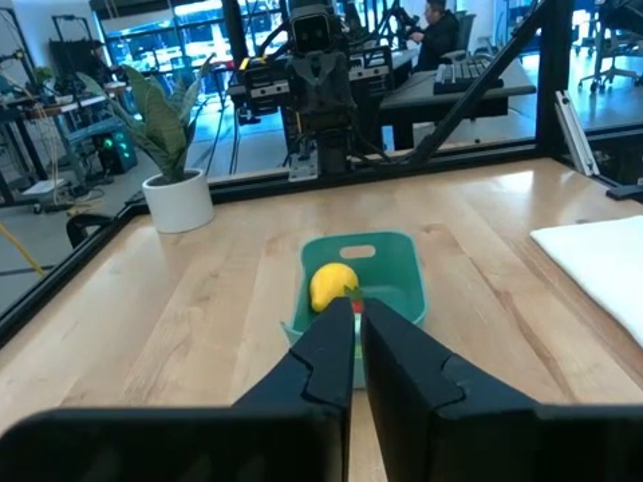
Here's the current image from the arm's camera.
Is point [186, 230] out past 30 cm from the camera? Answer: yes
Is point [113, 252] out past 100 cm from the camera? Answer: no
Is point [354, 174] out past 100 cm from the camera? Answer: no
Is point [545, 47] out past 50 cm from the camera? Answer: yes
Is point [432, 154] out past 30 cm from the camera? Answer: yes
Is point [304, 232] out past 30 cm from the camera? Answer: yes
